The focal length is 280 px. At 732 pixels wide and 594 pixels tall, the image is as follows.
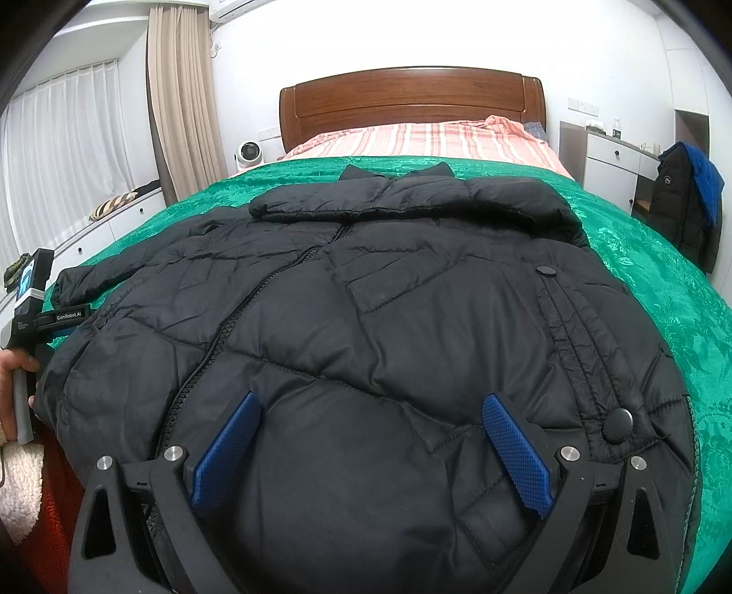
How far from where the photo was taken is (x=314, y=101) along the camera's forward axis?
5.347ft

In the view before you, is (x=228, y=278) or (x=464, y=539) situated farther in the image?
(x=228, y=278)

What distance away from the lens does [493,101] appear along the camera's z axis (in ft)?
4.389

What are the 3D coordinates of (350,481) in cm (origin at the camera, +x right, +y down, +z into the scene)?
(-0.7, 6.0, 8.6)

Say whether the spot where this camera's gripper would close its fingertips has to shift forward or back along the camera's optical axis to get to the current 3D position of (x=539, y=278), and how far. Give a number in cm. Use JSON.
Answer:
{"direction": "forward", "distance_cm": 3.4}

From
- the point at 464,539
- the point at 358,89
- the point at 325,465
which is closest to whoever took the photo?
the point at 464,539

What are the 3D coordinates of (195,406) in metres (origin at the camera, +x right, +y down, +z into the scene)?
(-0.091, 0.048, 0.119)

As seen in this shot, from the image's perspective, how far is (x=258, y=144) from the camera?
2004 mm

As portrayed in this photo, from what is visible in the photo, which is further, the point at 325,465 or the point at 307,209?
the point at 307,209

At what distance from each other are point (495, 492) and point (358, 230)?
0.211 m

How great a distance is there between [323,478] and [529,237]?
9.51 inches

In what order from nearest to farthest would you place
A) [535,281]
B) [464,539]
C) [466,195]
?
[464,539], [535,281], [466,195]

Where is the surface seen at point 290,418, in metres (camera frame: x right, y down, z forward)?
(-0.034, 0.045, 0.110)

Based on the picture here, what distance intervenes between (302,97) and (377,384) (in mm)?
2304

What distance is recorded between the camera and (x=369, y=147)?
4.293ft

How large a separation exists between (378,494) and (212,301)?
159mm

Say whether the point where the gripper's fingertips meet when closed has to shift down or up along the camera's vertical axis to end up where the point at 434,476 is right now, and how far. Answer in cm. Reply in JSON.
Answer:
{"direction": "down", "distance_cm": 2.3}

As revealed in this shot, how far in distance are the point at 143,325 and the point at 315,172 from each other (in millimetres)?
712

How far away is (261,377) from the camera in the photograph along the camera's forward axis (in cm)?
12.6

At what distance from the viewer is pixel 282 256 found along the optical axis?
206 millimetres

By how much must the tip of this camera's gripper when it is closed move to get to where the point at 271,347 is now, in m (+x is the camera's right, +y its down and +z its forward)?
(-0.051, -0.019, 0.006)

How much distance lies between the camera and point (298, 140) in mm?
1823

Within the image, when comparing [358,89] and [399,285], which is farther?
[358,89]

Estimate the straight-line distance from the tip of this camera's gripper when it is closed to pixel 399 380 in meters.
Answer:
0.021

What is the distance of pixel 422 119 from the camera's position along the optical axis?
59.78 inches

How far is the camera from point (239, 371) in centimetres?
13.1

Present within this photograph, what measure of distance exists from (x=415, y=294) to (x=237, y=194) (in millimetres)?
681
